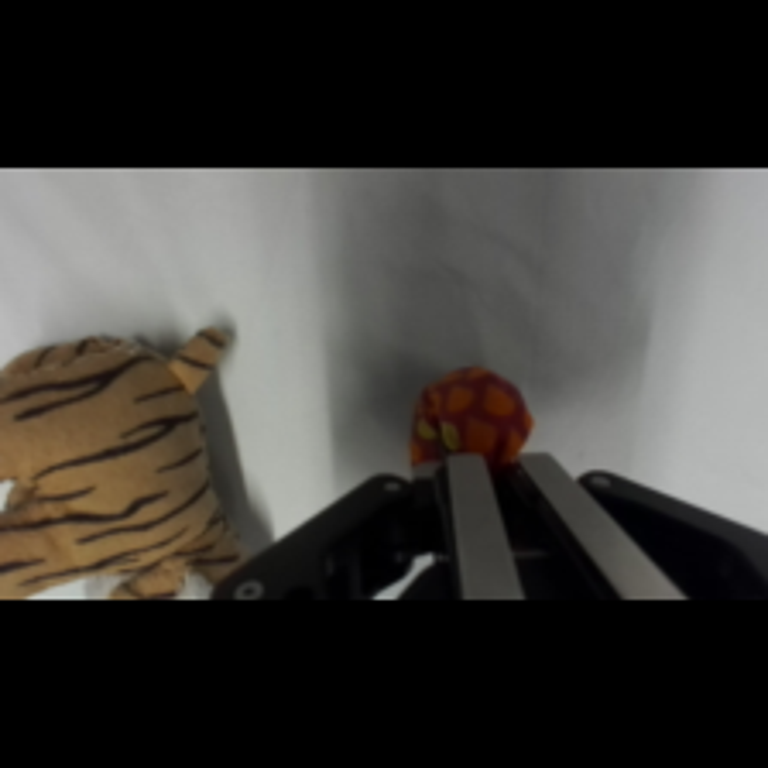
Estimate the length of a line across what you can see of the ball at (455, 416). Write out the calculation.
Physical size ≈ 3.8 cm
Edge pixels: (413, 416), (529, 416)
Apparent size = 529 − 413 = 116 px
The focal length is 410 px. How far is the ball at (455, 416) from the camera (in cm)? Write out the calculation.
Depth = focal length × physical size ÷ apparent size = 410 × 3.8 ÷ 116 = 13.4 cm
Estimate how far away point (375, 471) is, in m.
0.18
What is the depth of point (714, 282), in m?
0.15
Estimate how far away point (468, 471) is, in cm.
10.8
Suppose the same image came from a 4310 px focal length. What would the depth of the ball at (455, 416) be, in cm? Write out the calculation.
Depth = focal length × physical size ÷ apparent size = 4310 × 3.8 ÷ 116 = 141.2 cm
